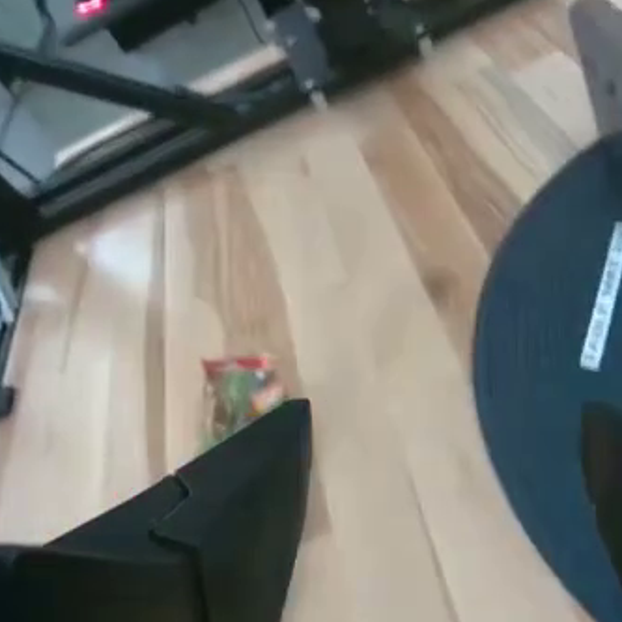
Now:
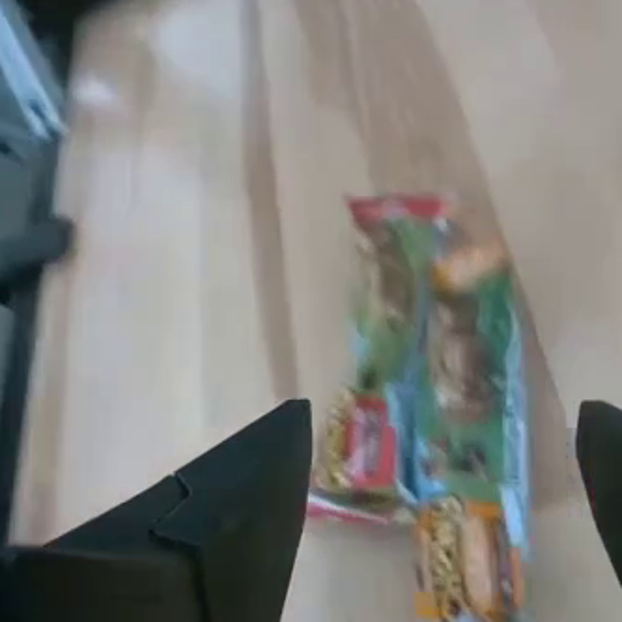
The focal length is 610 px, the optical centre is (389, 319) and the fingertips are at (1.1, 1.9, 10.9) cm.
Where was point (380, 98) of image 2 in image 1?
[234, 290]
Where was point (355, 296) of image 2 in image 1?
[200, 421]
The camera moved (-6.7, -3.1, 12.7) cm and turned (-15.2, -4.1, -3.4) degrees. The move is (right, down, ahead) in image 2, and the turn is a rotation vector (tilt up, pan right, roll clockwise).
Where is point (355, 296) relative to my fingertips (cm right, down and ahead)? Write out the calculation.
In image 1: (200, 421)
Lens distortion: small
With the camera's turn undone = (200, 421) rotated by (15.2, 4.1, 3.4) degrees = (247, 248)
Shift in x = 247 - 355 = -108 px
Pixels from centre = 247 - 389 = -142 px
Depth = (focal length · move right - pixels from centre · move ahead) / shift = (610 · (-6.7) - (-142) · 12.7) / (-108) = (-4087 - (-1803.4)) / (-108) = -2283.6 / (-108) = 21.1 cm
Right of the camera = (x - centre x) · depth / focal length = (355 - 389) · 21.1 / 610 = -1.2 cm
Down from the camera = (y - centre y) · depth / focal length = (296 - 319) · 21.1 / 610 = -0.8 cm
From the fingertips = (right, down, depth) - fingertips = (-1.2, -0.8, 21.1) - (1.1, 1.9, 10.9) = (-2.3, -2.7, 10.2) cm
Would the fingertips close on that exact spot? no
